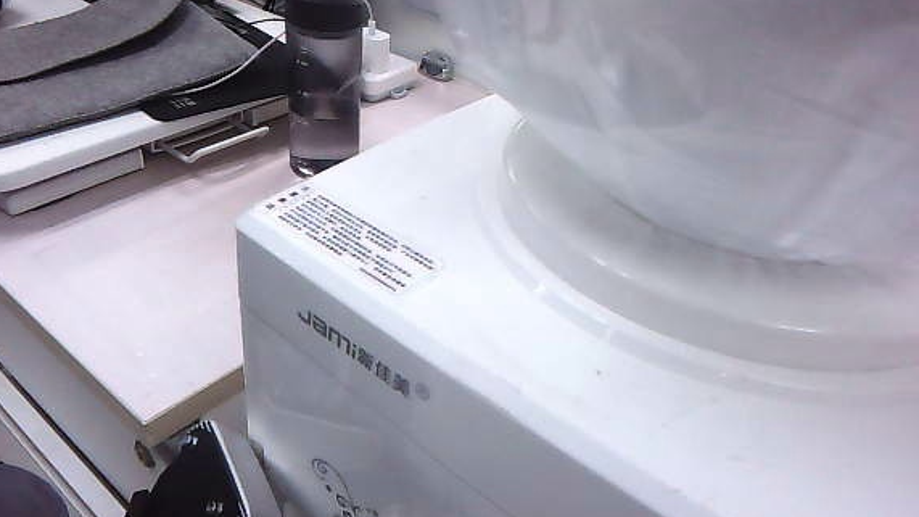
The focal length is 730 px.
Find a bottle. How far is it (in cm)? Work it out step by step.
Pixel: (327, 15)
Opposite edges: (290, 65), (361, 63)
Size in pixels = sqrt((361 - 290)^2 + (65 - 63)^2) = 71 px
True size: about 6.5 cm
Distance from the camera = focal length * true size / size in pixels = 730 * 6.5 / 71 = 66.8 cm
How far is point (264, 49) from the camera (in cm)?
77.0
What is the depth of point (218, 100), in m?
0.719
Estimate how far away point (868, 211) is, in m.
0.196
